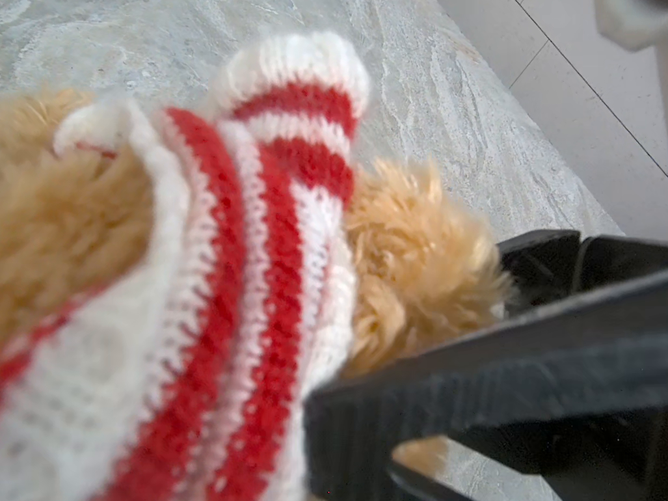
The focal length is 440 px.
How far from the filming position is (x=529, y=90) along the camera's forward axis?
604mm

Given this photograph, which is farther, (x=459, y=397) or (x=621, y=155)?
(x=621, y=155)

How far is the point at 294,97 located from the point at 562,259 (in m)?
0.084

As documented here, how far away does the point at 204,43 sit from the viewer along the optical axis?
15.12 inches

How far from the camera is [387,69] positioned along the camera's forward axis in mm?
478

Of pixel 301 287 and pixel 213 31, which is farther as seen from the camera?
pixel 213 31

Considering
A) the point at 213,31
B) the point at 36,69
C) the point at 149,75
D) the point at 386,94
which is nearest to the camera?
the point at 36,69

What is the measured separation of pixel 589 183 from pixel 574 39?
16.6cm

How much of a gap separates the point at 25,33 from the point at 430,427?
1.250 ft

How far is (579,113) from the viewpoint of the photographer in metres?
0.566

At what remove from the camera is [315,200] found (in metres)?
0.083

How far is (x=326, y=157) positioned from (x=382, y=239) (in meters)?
0.021

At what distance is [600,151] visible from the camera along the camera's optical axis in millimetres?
557

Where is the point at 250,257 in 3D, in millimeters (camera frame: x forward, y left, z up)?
(71, 14, -2)

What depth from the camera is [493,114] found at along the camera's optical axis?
51.8 centimetres

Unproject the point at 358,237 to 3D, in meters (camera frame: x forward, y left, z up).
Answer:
(0.094, -0.005, 0.002)

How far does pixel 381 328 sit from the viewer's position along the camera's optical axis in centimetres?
8.6

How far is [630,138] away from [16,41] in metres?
0.612

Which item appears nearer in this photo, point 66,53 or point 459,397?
point 459,397

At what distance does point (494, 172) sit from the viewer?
459 millimetres

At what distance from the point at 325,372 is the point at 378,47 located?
0.477 meters

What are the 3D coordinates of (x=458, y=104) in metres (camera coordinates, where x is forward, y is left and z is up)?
(0.499, -0.138, 0.149)

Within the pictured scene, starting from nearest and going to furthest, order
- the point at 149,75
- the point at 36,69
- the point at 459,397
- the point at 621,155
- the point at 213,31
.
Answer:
the point at 459,397
the point at 36,69
the point at 149,75
the point at 213,31
the point at 621,155
